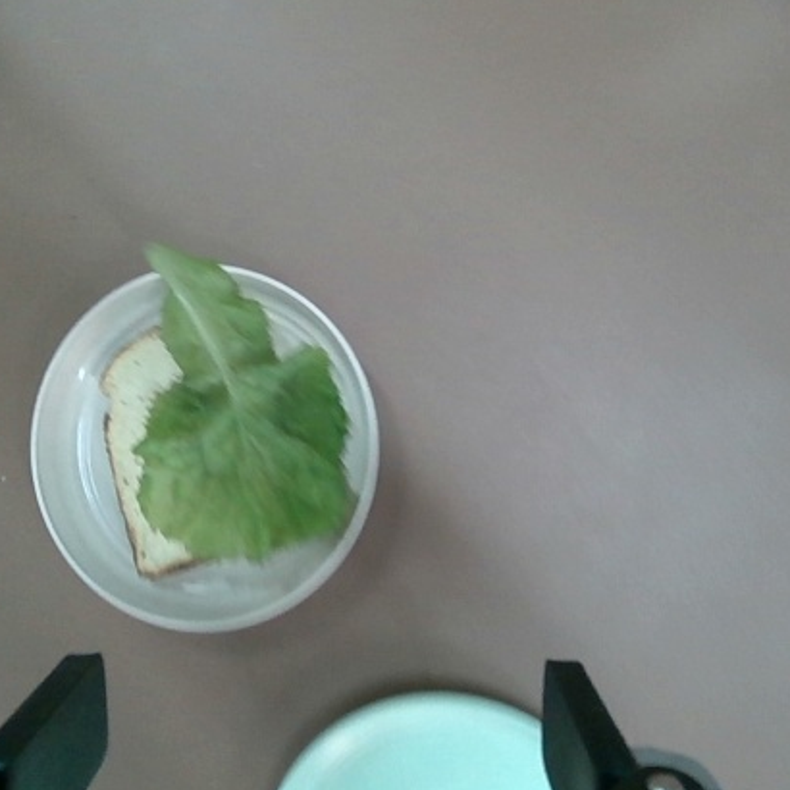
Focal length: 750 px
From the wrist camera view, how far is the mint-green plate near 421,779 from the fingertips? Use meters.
Roughly 0.270 meters.

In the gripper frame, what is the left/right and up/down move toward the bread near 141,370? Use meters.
Left: 0.121 meters, up: 0.050 meters.

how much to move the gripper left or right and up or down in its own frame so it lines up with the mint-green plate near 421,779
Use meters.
Right: 0.034 meters, down: 0.163 meters.

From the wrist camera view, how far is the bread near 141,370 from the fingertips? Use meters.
Roughly 0.295 meters.

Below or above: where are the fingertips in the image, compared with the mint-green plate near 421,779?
Above.

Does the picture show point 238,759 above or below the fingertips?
Below.

